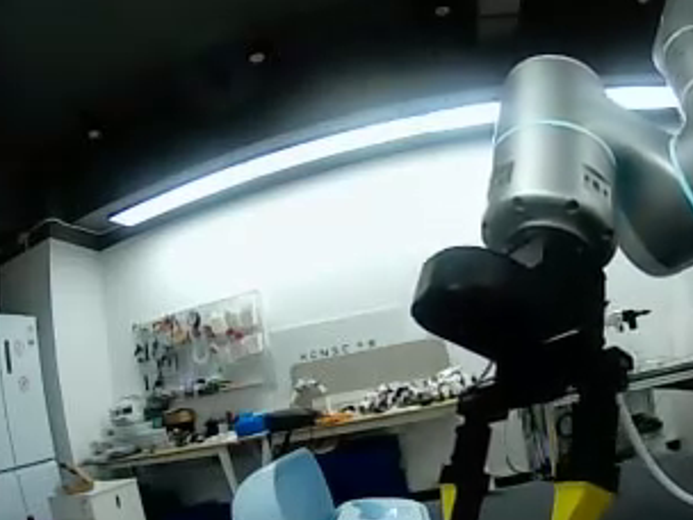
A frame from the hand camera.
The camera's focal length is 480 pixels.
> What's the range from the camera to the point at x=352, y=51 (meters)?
3.339 m
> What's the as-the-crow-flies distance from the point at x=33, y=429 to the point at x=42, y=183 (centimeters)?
218.3 cm
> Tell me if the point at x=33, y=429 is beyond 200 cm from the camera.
yes
